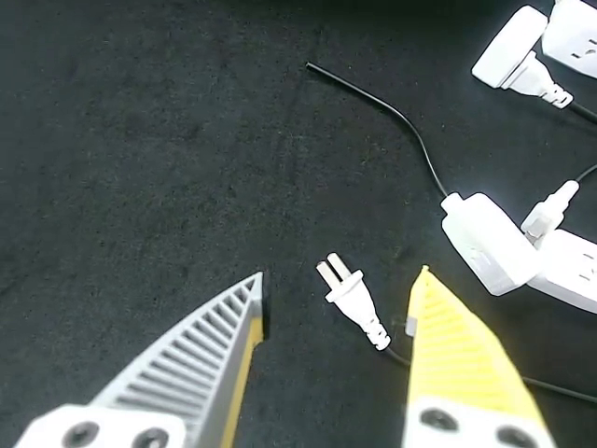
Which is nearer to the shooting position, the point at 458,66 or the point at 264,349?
the point at 264,349

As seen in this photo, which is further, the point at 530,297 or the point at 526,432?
the point at 530,297

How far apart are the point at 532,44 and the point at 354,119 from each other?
116 millimetres

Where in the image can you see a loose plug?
(354, 296)

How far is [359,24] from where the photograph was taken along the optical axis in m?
0.29

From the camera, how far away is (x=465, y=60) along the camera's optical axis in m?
0.28

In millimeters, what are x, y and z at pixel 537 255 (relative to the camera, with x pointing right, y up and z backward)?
(125, -18, -214)

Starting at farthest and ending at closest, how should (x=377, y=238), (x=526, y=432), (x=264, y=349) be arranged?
(x=377, y=238), (x=264, y=349), (x=526, y=432)

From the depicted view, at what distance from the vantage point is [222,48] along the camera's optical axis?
0.922ft

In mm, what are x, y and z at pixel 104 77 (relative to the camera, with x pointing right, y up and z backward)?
(-117, 90, -271)

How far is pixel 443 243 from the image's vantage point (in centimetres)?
23.9

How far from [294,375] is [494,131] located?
19.1cm

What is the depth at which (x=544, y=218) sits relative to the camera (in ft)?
0.75

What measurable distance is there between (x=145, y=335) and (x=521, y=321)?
0.20m

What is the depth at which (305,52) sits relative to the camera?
0.28 m

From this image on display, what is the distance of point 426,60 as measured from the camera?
28.3 centimetres

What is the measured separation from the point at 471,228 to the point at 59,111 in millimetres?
249

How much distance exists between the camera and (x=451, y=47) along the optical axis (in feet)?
0.94
